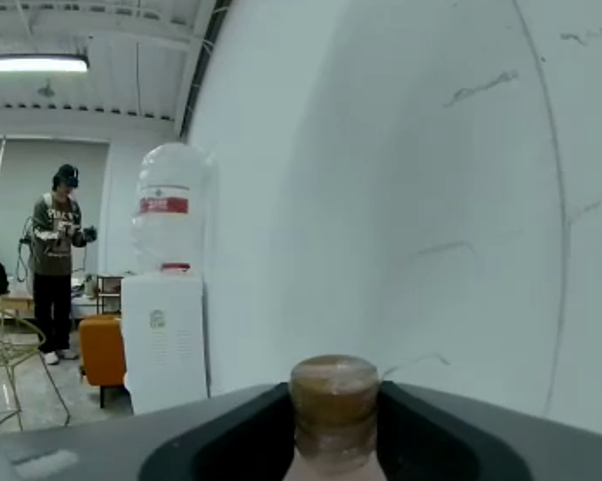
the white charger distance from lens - Can't see any white charger.
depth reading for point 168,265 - 87.9 centimetres.
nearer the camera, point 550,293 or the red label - Point 550,293.
